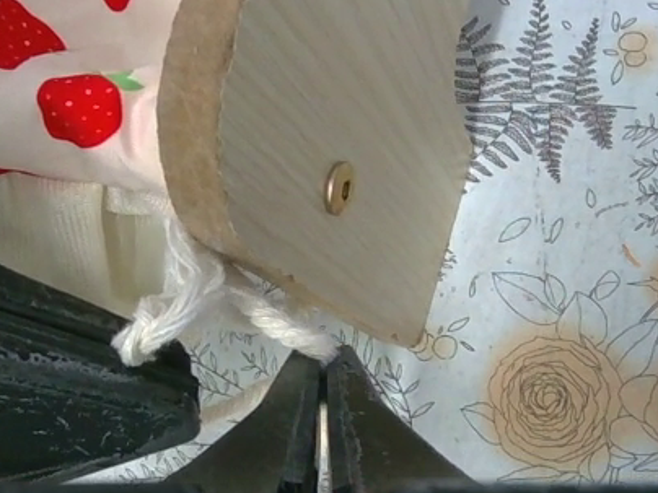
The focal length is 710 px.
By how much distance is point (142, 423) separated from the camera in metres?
0.127

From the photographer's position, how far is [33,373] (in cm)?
11.0

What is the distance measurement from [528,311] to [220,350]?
108mm

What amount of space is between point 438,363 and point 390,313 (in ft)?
0.139

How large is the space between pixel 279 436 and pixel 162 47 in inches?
3.89

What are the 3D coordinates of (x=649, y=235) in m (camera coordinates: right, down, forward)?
(0.101, -0.003, 0.222)

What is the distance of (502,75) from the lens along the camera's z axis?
0.839 ft

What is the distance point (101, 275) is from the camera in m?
0.150

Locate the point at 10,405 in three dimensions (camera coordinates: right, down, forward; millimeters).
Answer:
(-52, 26, 113)

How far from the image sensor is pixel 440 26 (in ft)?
0.635

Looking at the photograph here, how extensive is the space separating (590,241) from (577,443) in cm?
6.4

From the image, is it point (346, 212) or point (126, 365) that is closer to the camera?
point (126, 365)

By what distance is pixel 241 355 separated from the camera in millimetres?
250

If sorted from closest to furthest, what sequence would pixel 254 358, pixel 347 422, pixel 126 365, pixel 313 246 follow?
pixel 347 422
pixel 126 365
pixel 313 246
pixel 254 358

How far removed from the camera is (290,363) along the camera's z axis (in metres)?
0.129

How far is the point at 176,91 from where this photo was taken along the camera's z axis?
11.3 cm

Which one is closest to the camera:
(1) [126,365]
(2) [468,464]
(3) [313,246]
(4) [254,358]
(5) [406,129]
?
(1) [126,365]

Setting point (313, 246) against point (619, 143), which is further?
point (619, 143)

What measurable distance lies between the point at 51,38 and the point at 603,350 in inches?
6.96

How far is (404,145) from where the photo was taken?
186 millimetres

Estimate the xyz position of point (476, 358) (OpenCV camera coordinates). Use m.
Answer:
(0.048, 0.037, 0.231)

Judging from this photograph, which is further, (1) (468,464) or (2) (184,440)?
(1) (468,464)

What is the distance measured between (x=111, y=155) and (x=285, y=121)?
0.032m
